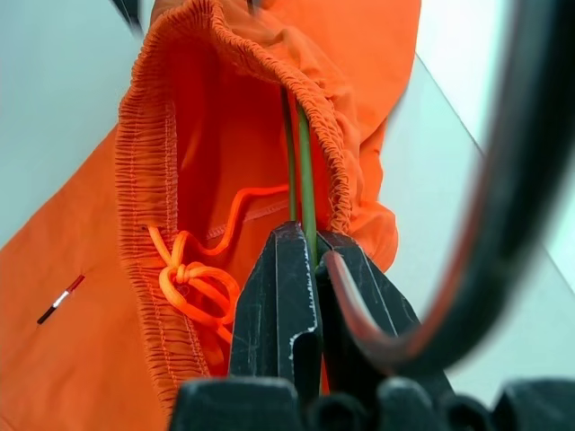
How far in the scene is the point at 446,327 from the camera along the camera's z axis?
7.0cm

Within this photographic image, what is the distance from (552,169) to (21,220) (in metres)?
0.313

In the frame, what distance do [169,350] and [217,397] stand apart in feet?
0.277

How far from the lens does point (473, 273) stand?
0.075 meters

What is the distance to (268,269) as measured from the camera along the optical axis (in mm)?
71

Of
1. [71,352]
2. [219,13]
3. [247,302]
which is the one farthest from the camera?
[71,352]

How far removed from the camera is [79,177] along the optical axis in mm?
269

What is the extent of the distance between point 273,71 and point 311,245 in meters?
0.057

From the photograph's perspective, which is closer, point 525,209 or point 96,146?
point 525,209

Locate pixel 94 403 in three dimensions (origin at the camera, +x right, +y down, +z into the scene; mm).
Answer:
(-125, 126, 233)

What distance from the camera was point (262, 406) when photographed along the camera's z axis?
0.045 meters

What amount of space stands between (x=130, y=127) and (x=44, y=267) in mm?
171

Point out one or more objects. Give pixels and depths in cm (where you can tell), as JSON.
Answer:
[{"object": "wire hanger", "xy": [304, 171]}, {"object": "knotted orange drawstring", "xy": [183, 279], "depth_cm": 13.1}]

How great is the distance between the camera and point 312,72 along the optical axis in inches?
4.85

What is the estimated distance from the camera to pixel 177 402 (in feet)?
0.149

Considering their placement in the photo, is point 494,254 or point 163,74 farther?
point 163,74

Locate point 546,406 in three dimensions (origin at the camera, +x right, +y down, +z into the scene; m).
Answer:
(0.032, 0.023, 0.042)

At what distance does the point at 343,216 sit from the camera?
101 mm
